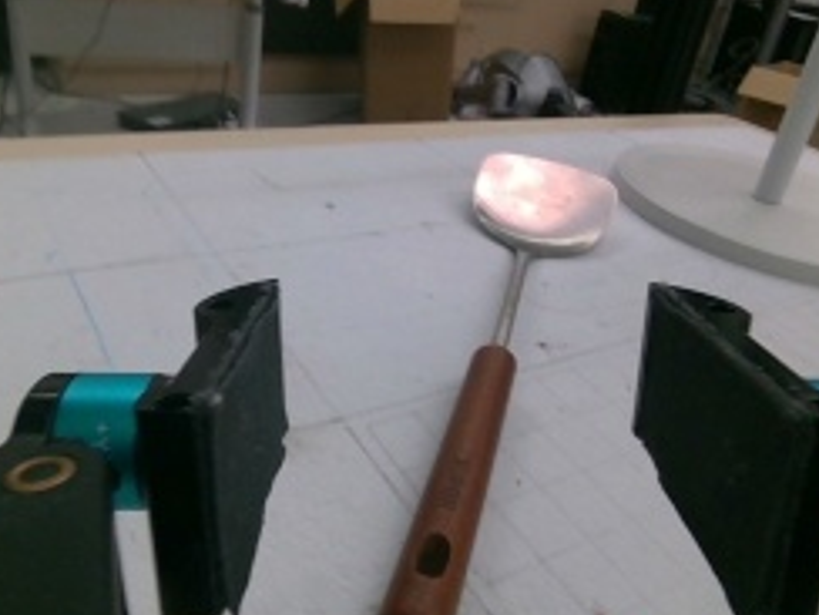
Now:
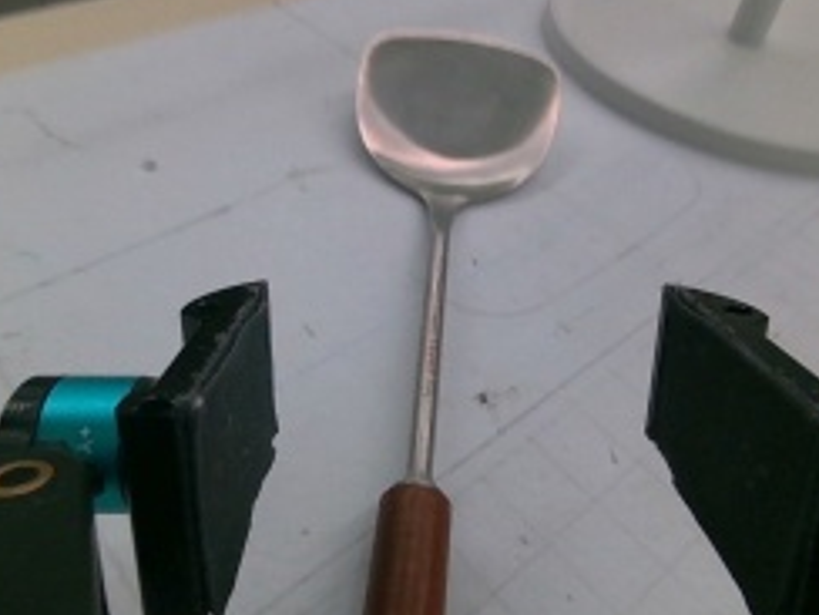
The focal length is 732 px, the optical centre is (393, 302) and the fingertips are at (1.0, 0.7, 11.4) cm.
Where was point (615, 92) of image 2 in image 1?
[660, 214]
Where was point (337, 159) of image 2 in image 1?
[455, 221]
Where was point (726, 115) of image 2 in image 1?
[741, 236]
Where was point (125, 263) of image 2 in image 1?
[313, 248]
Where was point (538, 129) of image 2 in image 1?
[598, 216]
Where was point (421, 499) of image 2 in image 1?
[495, 361]
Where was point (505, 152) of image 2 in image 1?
[573, 226]
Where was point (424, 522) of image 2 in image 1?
[490, 390]
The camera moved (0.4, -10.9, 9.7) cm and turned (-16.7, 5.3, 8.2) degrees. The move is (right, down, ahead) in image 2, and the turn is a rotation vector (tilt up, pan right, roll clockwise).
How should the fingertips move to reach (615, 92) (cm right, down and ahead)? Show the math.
Match in image 1: (660, 214)
Lens distortion: small
Corrected for the turn = (660, 214) rotated by (16.7, -5.3, -8.2) degrees = (574, -46)
Parallax in y = -46 - 92 = -138 px
Pixels from centre = -46 - 302 = -348 px
Depth = (focal length * move down - pixels from centre * move ahead) / parallax = (732 * (-10.9) - (-348) * 9.7) / (-138) = (-7978.8 - (-3375.6)) / (-138) = -4603.2 / (-138) = 33.4 cm
Right of the camera = (x - centre x) * depth / focal length = (615 - 393) * 33.4 / 732 = 10.1 cm
Down from the camera = (y - centre y) * depth / focal length = (92 - 302) * 33.4 / 732 = -9.6 cm
Offset = (right, down, depth) - fingertips = (10.1, -9.6, 33.4) - (1.0, 0.7, 11.4) = (9.1, -10.3, 22.0) cm
Would closing now pinch that exact spot? no
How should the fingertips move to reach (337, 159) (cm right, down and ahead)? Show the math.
Match in image 1: (455, 221)
Lens distortion: small
Corrected for the turn = (455, 221) rotated by (16.7, -5.3, -8.2) degrees = (360, -12)
Parallax in y = -12 - 159 = -171 px
Pixels from centre = -12 - 302 = -314 px
Depth = (focal length * move down - pixels from centre * move ahead) / parallax = (732 * (-10.9) - (-314) * 9.7) / (-171) = (-7978.8 - (-3045.8)) / (-171) = -4933 / (-171) = 28.8 cm
Right of the camera = (x - centre x) * depth / focal length = (337 - 393) * 28.8 / 732 = -2.2 cm
Down from the camera = (y - centre y) * depth / focal length = (159 - 302) * 28.8 / 732 = -5.6 cm
Offset = (right, down, depth) - fingertips = (-2.2, -5.6, 28.8) - (1.0, 0.7, 11.4) = (-3.2, -6.3, 17.4) cm
Would closing now pinch that exact spot? no
